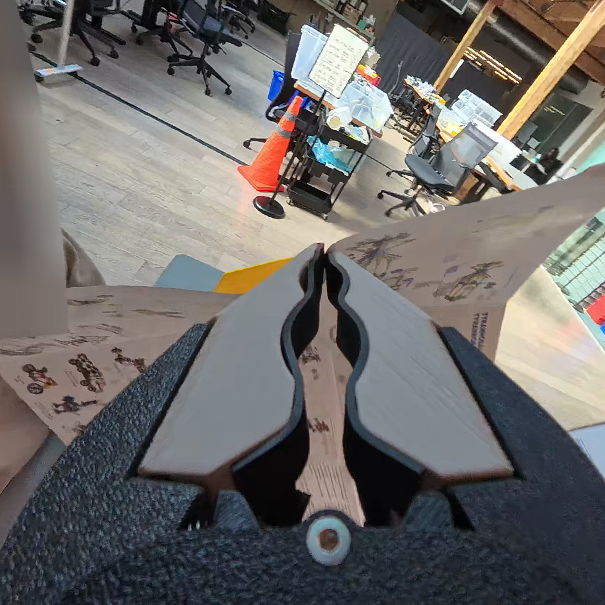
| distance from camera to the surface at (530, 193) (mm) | 126 |
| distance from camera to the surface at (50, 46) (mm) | 3123 |
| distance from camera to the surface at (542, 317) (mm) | 3891 |
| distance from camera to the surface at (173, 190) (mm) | 2508 |
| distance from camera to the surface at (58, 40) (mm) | 3267 |
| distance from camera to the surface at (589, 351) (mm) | 3820 |
